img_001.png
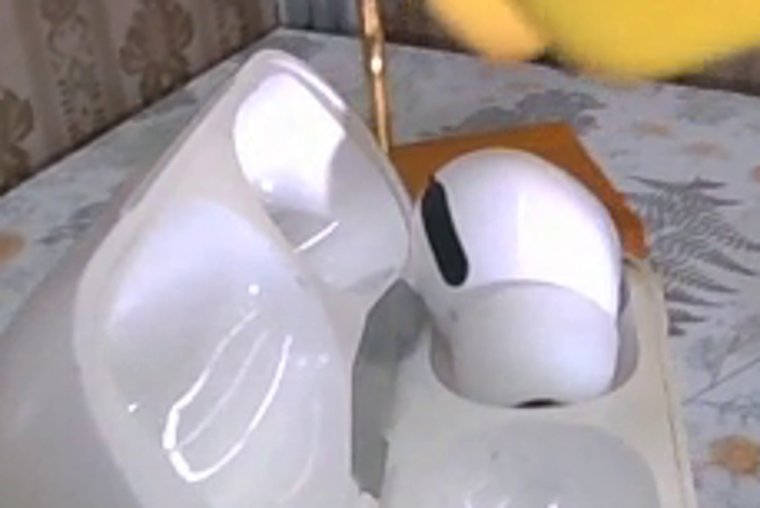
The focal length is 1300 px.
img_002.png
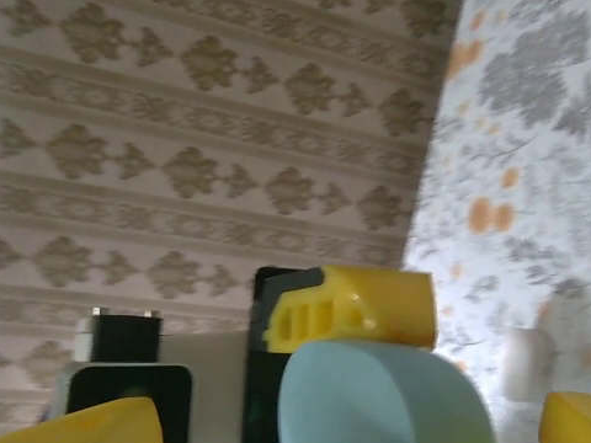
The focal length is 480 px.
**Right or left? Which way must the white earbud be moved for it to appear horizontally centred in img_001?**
left

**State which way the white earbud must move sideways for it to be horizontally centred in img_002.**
left

